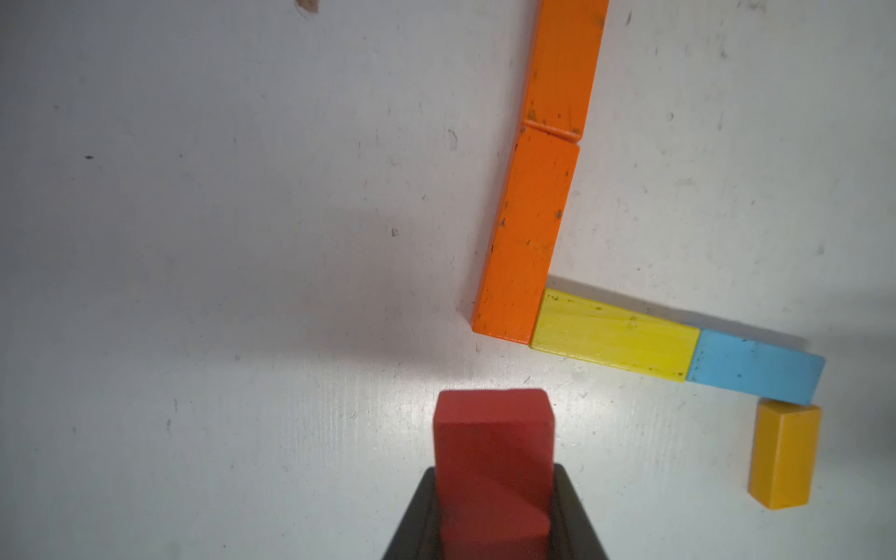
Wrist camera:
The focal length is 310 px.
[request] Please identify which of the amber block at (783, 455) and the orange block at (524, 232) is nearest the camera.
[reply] the orange block
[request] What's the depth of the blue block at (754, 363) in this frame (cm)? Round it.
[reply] approximately 17cm
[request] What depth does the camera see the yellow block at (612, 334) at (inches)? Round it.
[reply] approximately 6in
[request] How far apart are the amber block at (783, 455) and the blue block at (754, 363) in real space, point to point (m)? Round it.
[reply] approximately 0.06m
